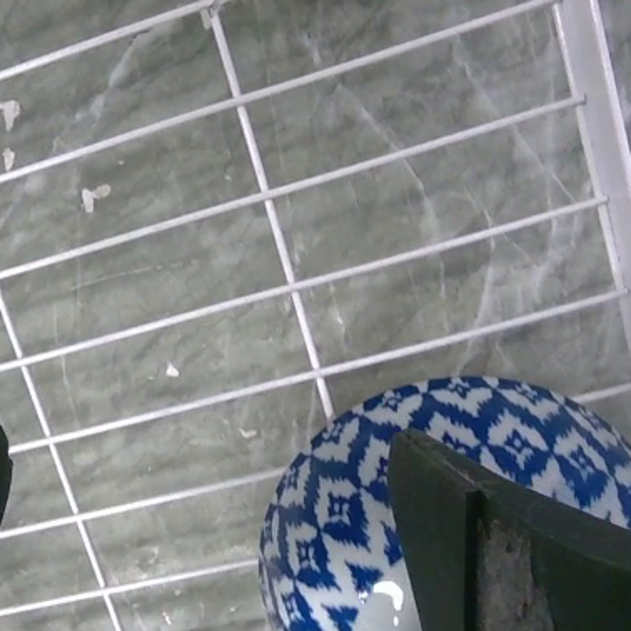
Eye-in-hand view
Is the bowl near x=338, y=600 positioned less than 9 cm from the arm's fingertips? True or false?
true
